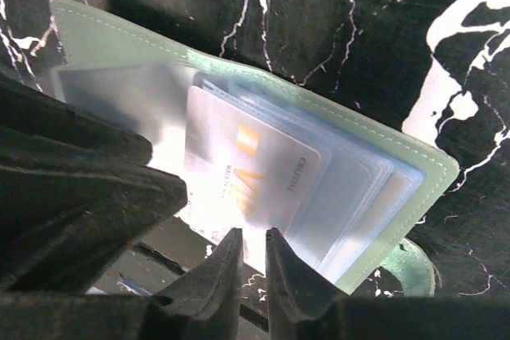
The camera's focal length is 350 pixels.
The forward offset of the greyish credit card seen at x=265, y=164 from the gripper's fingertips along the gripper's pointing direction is 1.3 centimeters.
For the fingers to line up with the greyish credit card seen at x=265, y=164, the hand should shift 0.5 centimeters to the right.
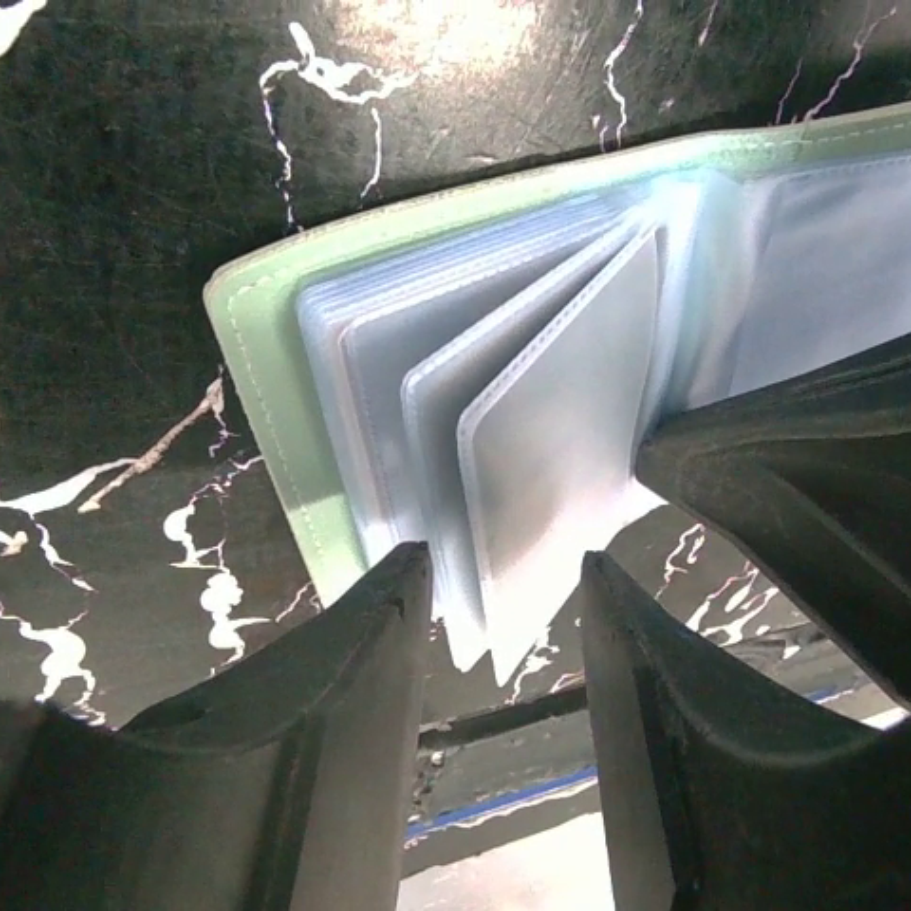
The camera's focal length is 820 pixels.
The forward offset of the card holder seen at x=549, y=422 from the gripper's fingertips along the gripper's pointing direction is 2.3 centimeters.
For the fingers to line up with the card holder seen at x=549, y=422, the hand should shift 0.9 centimeters to the right.
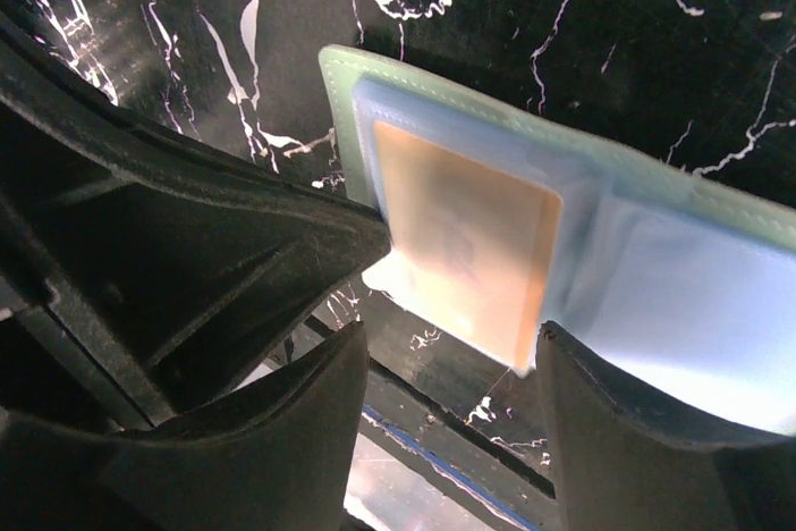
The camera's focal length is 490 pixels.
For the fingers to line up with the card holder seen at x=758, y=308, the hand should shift 7.2 centimeters to the right.
